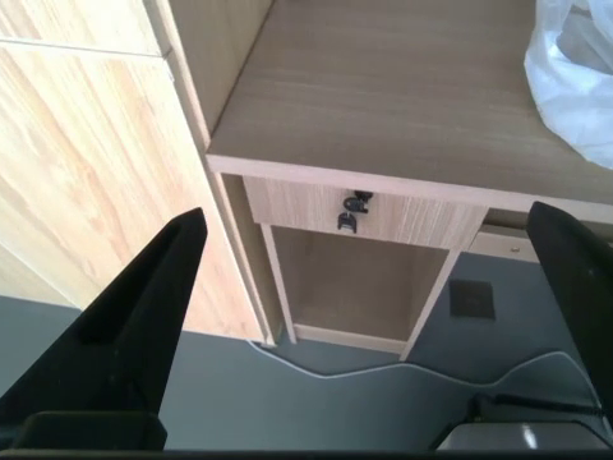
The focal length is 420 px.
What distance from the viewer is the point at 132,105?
1.442 ft

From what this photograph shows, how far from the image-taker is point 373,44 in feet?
1.88

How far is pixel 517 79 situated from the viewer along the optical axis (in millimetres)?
524

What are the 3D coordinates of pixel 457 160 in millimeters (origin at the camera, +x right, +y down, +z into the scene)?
(165, -74, 451)

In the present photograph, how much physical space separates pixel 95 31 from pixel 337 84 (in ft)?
0.88

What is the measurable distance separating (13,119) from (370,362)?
0.87m

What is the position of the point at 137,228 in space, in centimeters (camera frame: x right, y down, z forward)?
(-25.1, -0.2, 64.8)

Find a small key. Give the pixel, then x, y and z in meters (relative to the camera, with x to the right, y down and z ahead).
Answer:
(353, 212), at (0.059, -0.020, 0.519)

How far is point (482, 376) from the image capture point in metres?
1.01

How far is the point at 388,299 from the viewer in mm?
996

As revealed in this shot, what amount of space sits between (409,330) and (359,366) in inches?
7.74

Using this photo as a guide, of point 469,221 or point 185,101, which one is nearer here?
point 185,101

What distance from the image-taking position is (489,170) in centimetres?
44.1

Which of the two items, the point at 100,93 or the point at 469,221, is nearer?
the point at 100,93

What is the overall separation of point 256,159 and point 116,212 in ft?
0.91

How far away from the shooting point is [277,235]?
678mm

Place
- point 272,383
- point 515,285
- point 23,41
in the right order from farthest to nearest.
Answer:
point 515,285
point 272,383
point 23,41

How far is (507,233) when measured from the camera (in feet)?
1.71
